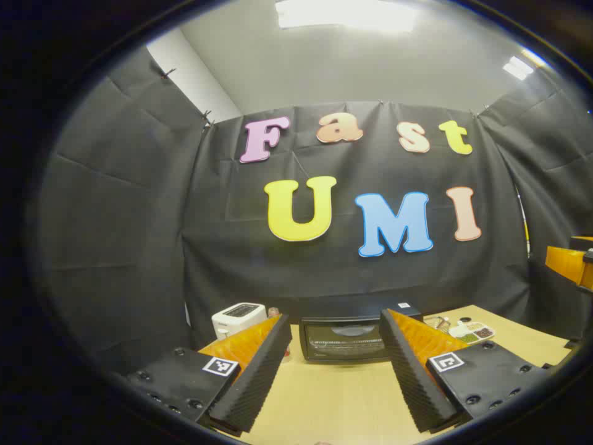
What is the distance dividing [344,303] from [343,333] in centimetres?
35.7

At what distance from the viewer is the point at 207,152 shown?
114.3 cm

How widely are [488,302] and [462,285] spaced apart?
0.284 metres

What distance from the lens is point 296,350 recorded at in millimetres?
596

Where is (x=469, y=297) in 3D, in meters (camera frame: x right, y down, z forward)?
(0.886, 0.454, 0.661)

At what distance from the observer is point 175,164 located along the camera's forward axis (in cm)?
96.2

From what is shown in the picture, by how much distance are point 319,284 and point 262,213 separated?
0.479 metres

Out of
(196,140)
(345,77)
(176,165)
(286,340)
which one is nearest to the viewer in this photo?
(286,340)

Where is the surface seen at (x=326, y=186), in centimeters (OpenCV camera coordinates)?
(14.2, -19.6, 93.5)

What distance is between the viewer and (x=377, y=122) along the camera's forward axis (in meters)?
0.957

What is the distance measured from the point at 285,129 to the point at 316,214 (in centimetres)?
64.1

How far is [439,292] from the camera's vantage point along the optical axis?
715 mm

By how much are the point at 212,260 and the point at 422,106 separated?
1705 millimetres

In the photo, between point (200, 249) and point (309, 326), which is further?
point (200, 249)

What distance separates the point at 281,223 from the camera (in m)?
0.943

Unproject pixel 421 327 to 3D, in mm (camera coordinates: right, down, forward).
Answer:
(77, 78, 91)

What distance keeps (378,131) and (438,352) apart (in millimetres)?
1171

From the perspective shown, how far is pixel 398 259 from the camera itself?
800 millimetres

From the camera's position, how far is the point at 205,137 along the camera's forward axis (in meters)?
1.162

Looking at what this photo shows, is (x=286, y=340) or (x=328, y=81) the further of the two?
(x=328, y=81)

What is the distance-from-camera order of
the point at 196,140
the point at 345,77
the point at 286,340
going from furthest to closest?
the point at 345,77 → the point at 196,140 → the point at 286,340

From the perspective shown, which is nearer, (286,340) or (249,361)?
(249,361)

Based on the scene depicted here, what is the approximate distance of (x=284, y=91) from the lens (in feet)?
5.467
